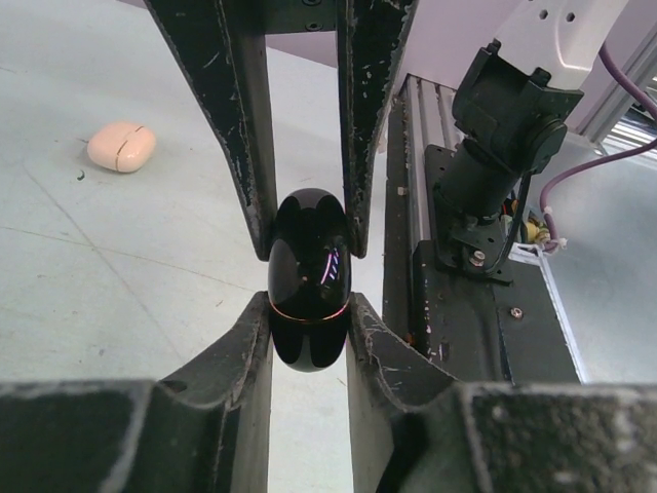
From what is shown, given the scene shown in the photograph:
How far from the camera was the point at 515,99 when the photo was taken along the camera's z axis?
0.333 metres

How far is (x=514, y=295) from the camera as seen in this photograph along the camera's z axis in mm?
372

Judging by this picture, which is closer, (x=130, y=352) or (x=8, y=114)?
(x=130, y=352)

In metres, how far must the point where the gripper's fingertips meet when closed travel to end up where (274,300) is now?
0.033

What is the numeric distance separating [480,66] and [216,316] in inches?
10.96

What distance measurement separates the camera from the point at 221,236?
1.108ft

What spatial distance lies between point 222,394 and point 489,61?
0.353m

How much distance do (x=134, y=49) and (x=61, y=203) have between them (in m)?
0.280

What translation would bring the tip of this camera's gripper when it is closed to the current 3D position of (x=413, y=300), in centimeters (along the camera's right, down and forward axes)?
(7.2, 2.5, 20.4)

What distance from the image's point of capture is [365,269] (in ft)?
1.172

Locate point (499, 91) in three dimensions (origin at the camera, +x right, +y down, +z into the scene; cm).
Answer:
(13.2, -12.0, 34.3)

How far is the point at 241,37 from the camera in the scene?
10.3 cm

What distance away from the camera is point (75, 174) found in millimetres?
343

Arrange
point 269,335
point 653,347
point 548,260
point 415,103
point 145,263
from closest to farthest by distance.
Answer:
point 269,335 < point 145,263 < point 653,347 < point 548,260 < point 415,103

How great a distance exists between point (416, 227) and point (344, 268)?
0.996ft

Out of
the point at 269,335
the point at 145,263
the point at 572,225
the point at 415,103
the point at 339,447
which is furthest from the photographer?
the point at 415,103

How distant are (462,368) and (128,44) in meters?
0.508

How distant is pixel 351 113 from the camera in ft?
0.358

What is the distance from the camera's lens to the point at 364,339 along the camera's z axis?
102 millimetres

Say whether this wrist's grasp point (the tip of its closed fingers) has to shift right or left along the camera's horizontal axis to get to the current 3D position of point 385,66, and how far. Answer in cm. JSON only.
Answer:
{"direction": "right", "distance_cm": 1.8}

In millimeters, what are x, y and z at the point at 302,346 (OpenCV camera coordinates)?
(-7, 27, 118)

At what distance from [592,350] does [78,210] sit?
0.412 metres

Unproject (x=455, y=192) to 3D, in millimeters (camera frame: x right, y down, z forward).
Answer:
(118, -50, 414)

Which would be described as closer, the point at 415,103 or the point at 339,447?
the point at 339,447

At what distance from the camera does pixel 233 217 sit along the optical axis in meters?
0.357

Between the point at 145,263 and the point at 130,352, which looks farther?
the point at 145,263

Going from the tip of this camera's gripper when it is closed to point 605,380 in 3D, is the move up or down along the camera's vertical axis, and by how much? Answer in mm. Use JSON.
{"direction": "down", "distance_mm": 83}
